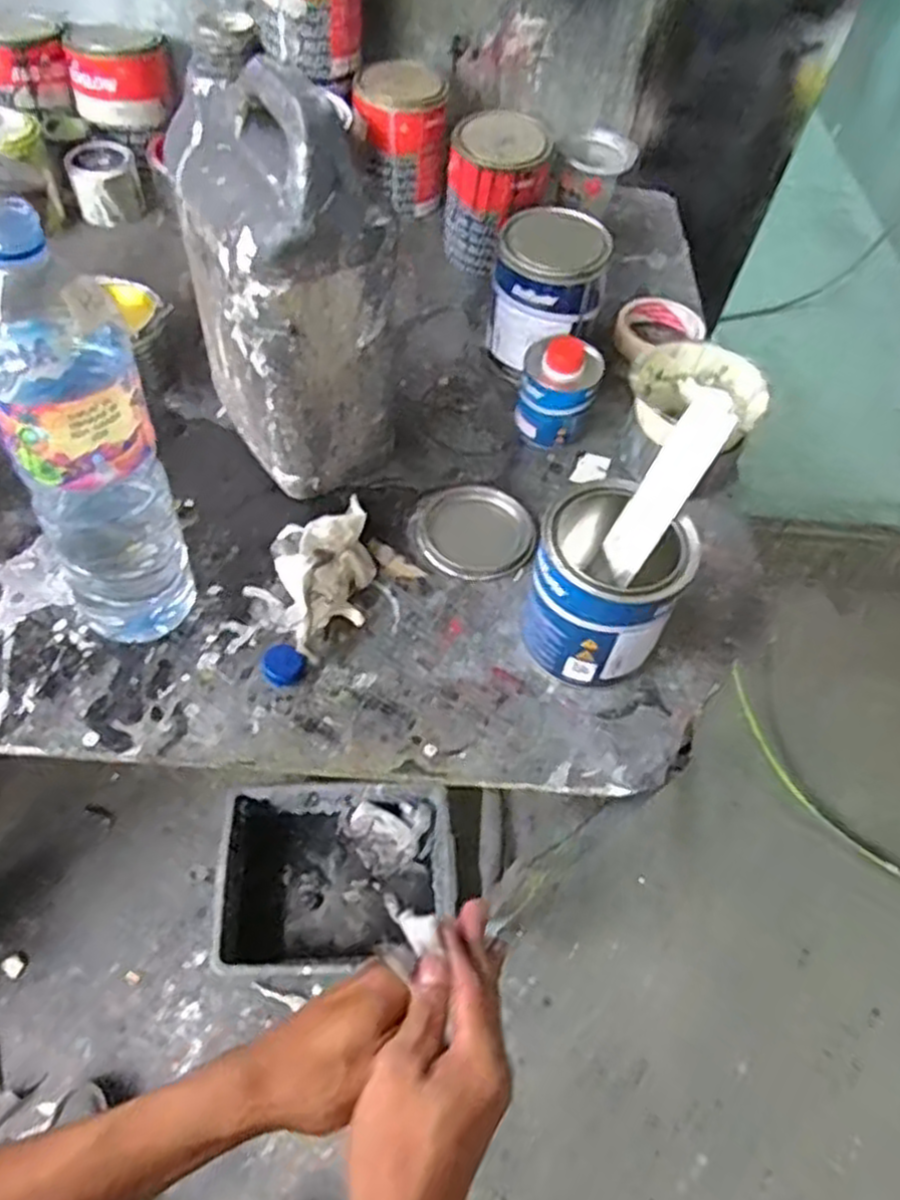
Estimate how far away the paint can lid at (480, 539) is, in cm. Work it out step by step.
Opposite edges: (407, 533), (537, 533)
Physical span ~ 11.7 cm
Span in pixels = 537 - 407 = 130 px
Focal length ~ 770 px
Depth = focal length * physical span / span in pixels = 770 * 11.7 / 130 = 69.3 cm
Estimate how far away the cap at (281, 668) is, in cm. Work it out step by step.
Opposite edges: (260, 665), (307, 665)
Physical span ~ 3.6 cm
Span in pixels = 307 - 260 = 47 px
Depth = focal length * physical span / span in pixels = 770 * 3.6 / 47 = 59.0 cm
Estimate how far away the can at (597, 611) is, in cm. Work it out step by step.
Opposite edges: (632, 485), (534, 663)
Physical span ~ 15.4 cm
Span in pixels = sqrt((632 - 534)**2 + (663 - 485)**2) = 203 px
Depth = focal length * physical span / span in pixels = 770 * 15.4 / 203 = 58.4 cm
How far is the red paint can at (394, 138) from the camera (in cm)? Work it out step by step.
Opposite edges: (401, 59), (401, 215)
Physical span ~ 18.5 cm
Span in pixels = 215 - 59 = 156 px
Depth = focal length * physical span / span in pixels = 770 * 18.5 / 156 = 91.3 cm
